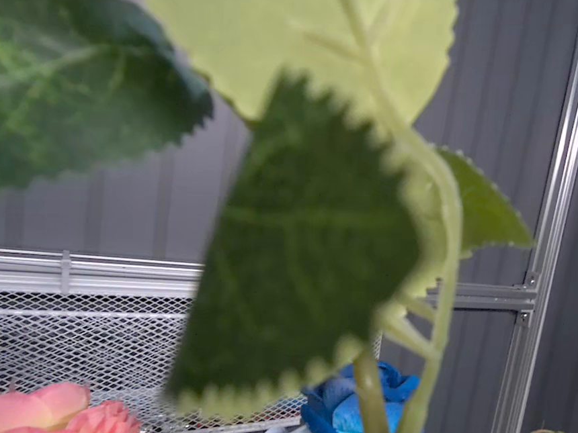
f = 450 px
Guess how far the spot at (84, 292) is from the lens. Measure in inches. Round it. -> About 18 in
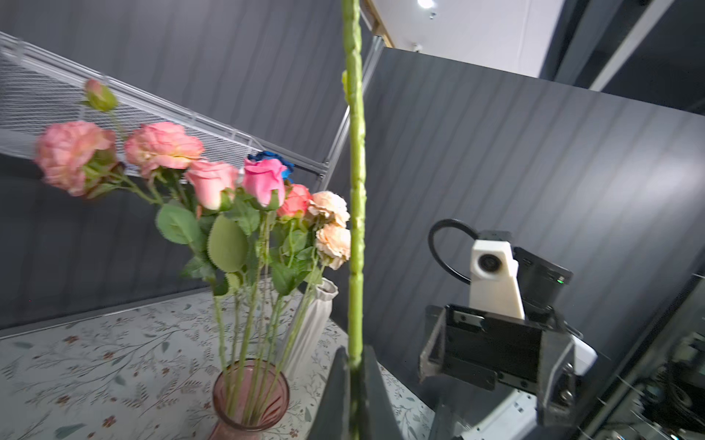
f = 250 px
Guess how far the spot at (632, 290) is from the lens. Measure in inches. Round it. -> About 23 in
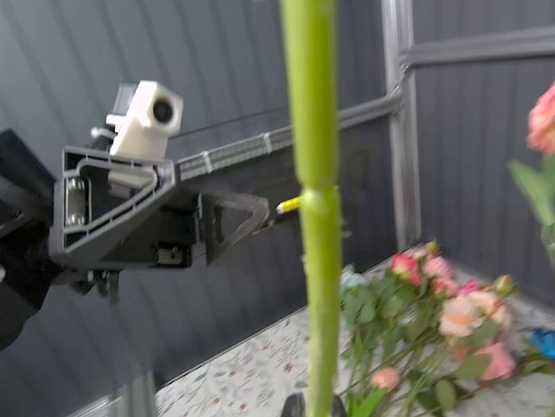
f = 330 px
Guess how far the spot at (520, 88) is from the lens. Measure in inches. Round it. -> About 22 in
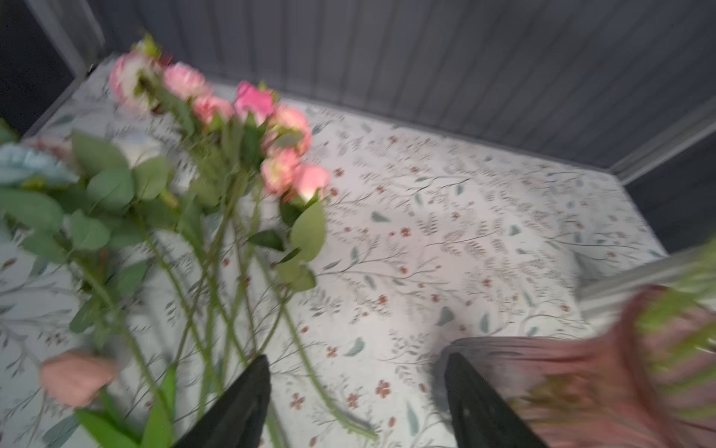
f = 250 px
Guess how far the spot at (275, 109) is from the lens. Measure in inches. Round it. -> About 14 in
